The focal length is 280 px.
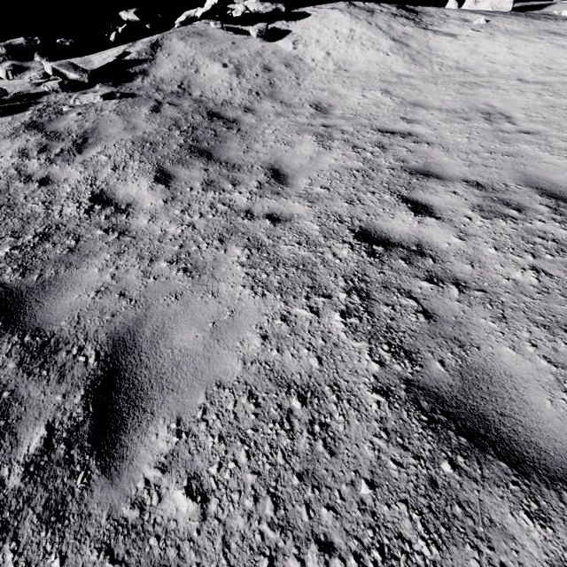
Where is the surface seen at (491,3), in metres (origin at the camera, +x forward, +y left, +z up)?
(20.09, -14.72, 19.87)

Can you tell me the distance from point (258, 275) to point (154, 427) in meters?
1.69

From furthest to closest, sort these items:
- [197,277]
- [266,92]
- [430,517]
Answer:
1. [266,92]
2. [197,277]
3. [430,517]

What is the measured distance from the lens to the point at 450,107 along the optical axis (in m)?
7.32

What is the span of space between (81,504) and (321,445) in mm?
1411

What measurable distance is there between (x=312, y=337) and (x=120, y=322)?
5.86ft

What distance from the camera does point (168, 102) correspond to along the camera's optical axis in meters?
7.65

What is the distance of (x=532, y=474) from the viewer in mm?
1637

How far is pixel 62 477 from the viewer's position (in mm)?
1709

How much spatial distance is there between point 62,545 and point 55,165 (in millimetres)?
6011

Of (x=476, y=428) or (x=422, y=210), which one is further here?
(x=422, y=210)

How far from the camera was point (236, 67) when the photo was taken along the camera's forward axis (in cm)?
955

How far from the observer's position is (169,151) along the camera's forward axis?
559 cm

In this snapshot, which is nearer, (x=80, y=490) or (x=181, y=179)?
(x=80, y=490)

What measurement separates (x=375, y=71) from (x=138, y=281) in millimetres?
11207

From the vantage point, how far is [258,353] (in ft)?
7.64

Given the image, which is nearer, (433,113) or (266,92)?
(433,113)

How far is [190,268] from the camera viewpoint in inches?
127

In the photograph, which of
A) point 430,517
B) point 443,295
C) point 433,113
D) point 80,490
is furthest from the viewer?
point 433,113

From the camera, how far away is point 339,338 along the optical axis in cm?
242

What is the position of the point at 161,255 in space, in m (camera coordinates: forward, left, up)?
(3.46, 1.49, 0.34)

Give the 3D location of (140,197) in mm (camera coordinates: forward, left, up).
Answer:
(4445, 2243, 1354)

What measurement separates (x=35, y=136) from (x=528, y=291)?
29.5 feet
